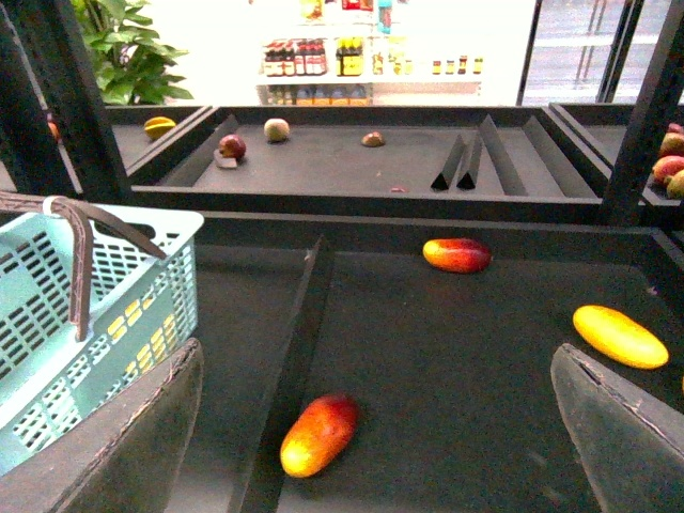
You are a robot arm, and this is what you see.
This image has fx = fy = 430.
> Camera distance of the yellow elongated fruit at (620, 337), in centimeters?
59.6 cm
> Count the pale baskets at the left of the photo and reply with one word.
One
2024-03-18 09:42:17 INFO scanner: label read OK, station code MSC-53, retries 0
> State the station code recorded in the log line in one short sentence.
The station code recorded is MSC-53.
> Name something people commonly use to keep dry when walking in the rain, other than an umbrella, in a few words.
A waterproof raincoat
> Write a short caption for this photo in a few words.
Nearly empty produce display in a shop
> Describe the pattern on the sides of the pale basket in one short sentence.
The sides have a grid of small, evenly spaced openings.
